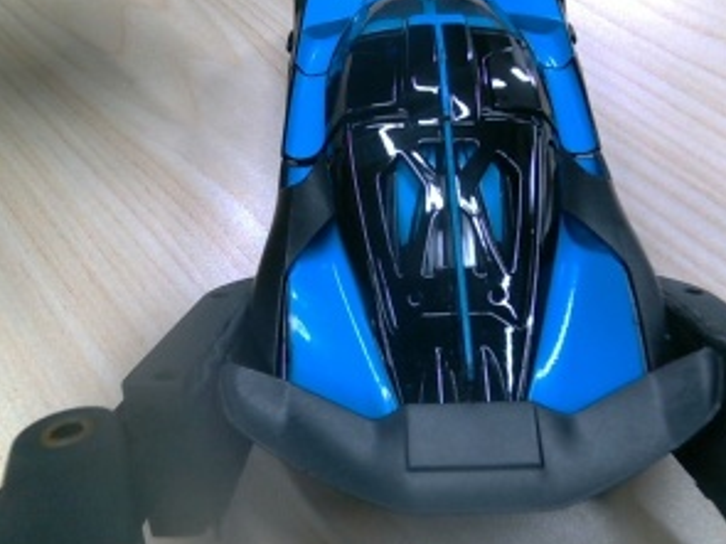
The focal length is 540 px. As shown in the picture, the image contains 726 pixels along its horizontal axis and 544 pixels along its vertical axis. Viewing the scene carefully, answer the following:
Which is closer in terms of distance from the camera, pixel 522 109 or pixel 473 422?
pixel 473 422

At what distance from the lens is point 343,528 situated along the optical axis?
3.62 inches

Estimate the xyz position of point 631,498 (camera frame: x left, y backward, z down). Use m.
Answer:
(-0.047, -0.090, 0.040)

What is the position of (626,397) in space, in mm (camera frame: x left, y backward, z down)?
(-32, -63, 15)

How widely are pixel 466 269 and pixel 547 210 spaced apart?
1.6 centimetres

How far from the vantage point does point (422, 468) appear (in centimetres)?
5.8

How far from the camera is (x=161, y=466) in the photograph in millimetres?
67

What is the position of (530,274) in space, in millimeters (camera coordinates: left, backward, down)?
(-23, -73, 0)

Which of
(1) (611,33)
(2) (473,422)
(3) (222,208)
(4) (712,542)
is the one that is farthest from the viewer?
(1) (611,33)

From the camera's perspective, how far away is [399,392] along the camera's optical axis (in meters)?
0.069

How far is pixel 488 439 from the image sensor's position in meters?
0.059

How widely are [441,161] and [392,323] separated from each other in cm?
2.5

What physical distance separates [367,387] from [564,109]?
0.067 m

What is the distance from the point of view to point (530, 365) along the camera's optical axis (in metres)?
0.068

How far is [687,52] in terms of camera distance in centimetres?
14.8

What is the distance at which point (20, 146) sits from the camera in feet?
0.481

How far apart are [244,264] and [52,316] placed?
1.64 inches

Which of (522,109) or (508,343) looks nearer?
(508,343)

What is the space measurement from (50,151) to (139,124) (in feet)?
0.076

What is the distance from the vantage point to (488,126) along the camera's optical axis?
0.081 metres

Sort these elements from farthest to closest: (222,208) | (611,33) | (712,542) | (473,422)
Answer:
1. (611,33)
2. (222,208)
3. (712,542)
4. (473,422)

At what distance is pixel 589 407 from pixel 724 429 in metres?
0.021

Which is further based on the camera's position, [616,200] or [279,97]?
[279,97]
